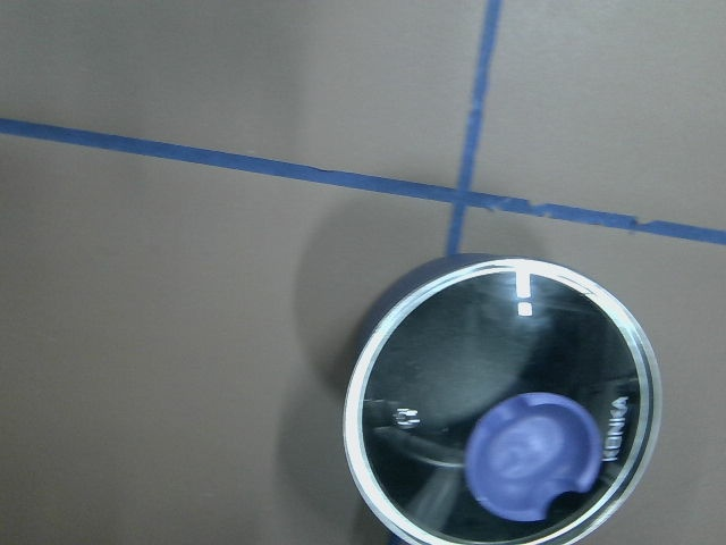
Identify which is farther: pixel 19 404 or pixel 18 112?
pixel 19 404

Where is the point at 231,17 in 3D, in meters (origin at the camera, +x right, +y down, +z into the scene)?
(-0.085, -0.167, 0.342)

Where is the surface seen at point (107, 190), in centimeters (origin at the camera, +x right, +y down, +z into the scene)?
(-17.1, -5.7, 35.1)

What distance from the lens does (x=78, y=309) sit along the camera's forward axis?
36.0 centimetres

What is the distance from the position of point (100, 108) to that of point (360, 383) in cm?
24.6

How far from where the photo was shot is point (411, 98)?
355 millimetres

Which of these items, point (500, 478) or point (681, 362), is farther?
point (681, 362)

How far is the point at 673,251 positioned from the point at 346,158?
9.59 inches

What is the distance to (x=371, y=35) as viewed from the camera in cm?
34.8

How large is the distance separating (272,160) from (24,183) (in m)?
0.164

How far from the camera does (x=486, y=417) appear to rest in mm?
247

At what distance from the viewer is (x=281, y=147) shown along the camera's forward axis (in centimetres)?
35.4

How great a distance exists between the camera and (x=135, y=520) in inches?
15.00

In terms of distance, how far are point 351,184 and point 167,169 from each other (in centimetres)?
12.3

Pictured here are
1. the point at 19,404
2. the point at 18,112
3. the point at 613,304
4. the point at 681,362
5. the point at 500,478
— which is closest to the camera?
the point at 500,478

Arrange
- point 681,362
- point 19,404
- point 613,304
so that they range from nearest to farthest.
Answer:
1. point 613,304
2. point 19,404
3. point 681,362

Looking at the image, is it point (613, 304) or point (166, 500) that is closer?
point (613, 304)

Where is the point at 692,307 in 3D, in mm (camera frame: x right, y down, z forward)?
(241, 23, 386)

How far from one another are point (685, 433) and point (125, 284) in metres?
0.423

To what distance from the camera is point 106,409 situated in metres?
0.369

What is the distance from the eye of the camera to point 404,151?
35.9cm

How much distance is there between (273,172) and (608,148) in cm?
23.2

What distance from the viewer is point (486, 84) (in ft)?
1.171
